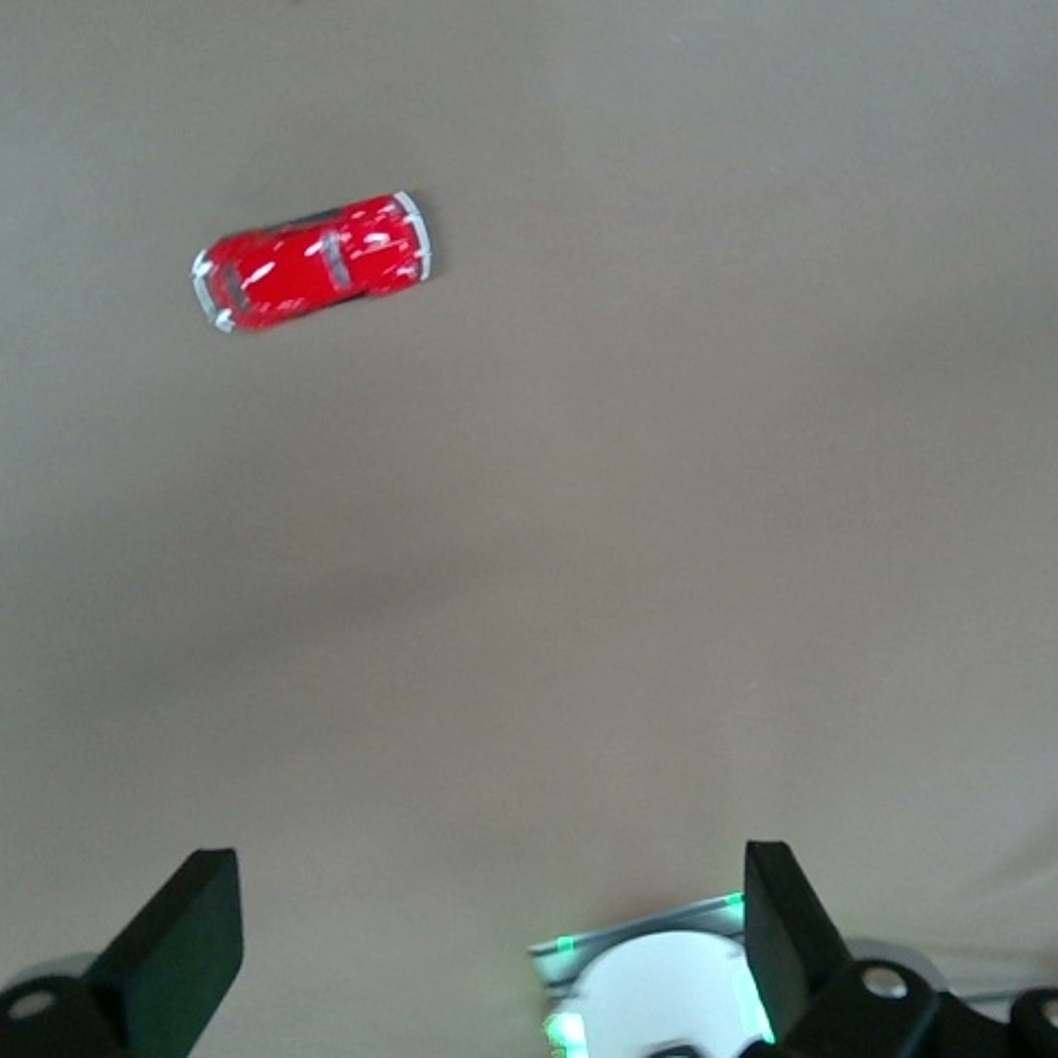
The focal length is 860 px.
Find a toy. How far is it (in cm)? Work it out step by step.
Pixel: (314, 258)
Edge pixels: (196, 296), (428, 233)
Size in the image = √((428 − 196)² + (296 − 233)²) = 240 px
True size ≈ 12.6 cm
Distance from the camera = focal length × true size / size in the image = 860 × 12.6 / 240 = 45.1 cm
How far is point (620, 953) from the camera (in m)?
0.65
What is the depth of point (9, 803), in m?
0.56
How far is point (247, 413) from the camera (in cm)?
47.0
